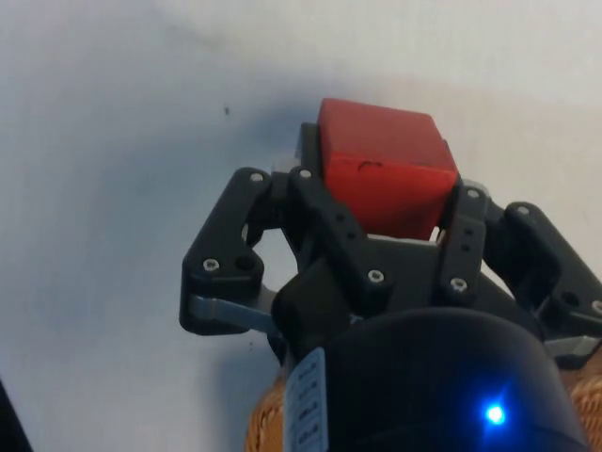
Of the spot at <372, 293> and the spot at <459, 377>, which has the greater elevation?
the spot at <459, 377>
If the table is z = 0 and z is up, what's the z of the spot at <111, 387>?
approx. 0.000 m
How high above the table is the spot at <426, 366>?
approx. 0.210 m
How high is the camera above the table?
approx. 0.278 m
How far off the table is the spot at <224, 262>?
approx. 0.161 m
